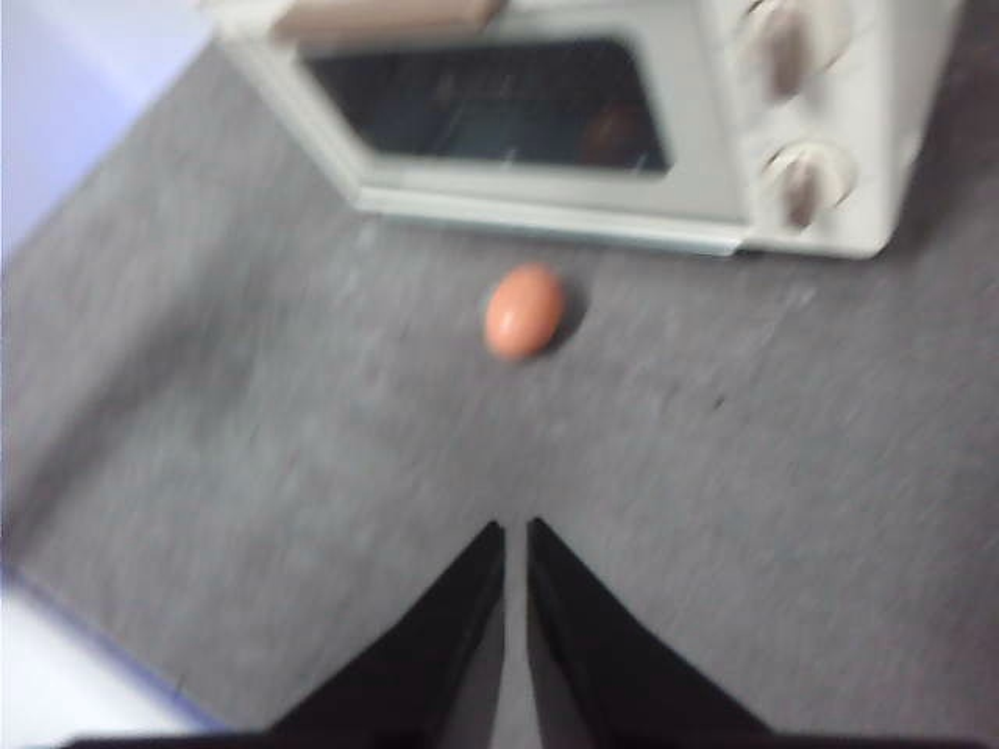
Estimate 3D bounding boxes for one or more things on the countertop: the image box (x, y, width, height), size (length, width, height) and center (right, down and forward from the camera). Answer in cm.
orange egg-shaped object: [484, 264, 81, 96]; [5.9, 3.7, 3.3]; [1.8, -3.2, 41.4] cm

